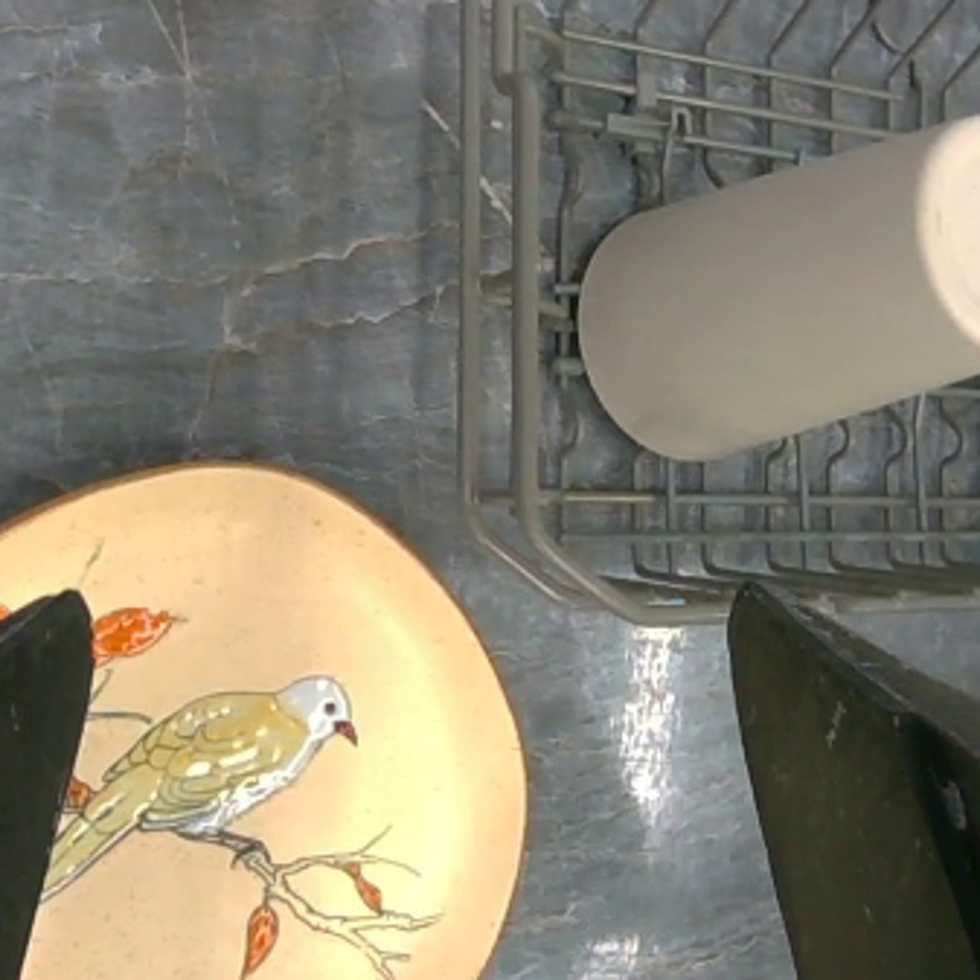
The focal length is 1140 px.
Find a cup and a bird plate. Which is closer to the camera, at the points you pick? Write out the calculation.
Cup: at (827, 295), depth ≈ 28.9 cm
Bird plate: at (216, 789), depth ≈ 33.2 cm
Comparison: 28.9 < 33.2
Closer to the camera: cup
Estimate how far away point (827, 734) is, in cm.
11.2
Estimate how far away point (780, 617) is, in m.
0.13
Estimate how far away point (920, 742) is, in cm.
9.2
